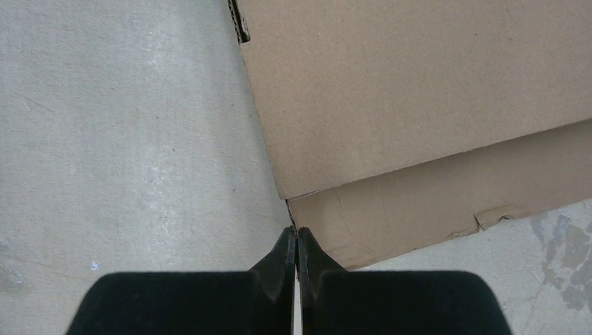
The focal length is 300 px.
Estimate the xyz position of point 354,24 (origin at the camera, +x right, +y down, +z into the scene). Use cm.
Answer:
(1.9, -5.4, 11.2)

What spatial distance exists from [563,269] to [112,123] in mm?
300

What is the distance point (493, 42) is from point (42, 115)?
0.733 feet

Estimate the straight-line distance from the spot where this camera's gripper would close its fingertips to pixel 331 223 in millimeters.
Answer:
37

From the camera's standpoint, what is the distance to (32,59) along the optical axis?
0.161 m

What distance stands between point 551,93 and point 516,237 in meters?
0.114

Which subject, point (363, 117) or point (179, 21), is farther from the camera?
point (179, 21)

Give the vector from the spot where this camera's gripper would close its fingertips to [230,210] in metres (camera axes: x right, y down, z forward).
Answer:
(-0.040, -0.003, 0.031)

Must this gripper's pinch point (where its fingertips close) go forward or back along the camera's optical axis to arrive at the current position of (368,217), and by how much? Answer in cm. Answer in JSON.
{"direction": "forward", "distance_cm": 3.3}

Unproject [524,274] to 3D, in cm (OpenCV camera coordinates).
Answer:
(15.0, 6.9, 20.2)

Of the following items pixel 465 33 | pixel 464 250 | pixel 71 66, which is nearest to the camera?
pixel 465 33

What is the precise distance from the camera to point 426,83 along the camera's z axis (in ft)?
0.383

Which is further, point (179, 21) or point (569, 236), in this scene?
point (569, 236)

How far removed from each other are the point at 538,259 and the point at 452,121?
15.1 centimetres

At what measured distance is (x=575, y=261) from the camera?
8.02 inches

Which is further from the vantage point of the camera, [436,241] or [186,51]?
[436,241]

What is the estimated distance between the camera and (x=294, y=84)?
0.368 feet

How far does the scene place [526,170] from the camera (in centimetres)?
18.6

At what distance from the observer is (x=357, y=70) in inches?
4.48

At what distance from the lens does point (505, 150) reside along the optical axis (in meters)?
0.184

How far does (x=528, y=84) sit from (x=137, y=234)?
0.208 meters

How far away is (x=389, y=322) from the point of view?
0.101 feet

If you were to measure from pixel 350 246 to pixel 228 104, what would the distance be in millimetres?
109

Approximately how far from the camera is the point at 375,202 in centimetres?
18.0

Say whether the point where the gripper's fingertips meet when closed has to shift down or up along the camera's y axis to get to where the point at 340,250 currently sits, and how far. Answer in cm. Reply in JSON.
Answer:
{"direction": "down", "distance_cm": 2.1}

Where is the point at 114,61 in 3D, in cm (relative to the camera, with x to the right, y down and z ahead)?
(-10.3, -6.0, 16.4)

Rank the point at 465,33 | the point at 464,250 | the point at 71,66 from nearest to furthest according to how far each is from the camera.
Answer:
the point at 465,33
the point at 71,66
the point at 464,250
